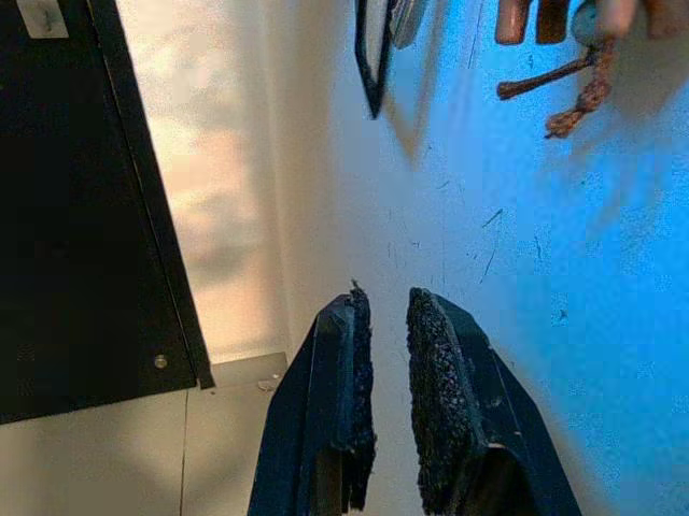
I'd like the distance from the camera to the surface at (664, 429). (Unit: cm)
Maybe 8.1 centimetres.
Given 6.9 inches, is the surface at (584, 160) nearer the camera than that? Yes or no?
Yes
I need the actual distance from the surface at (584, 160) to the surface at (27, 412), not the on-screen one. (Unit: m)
About 1.152 metres.
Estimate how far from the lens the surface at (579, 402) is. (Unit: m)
Roughly 0.101 metres from the viewpoint.
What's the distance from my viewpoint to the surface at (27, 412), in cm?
Approximately 91.5 centimetres.
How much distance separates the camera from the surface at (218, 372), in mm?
953 millimetres, roughly.
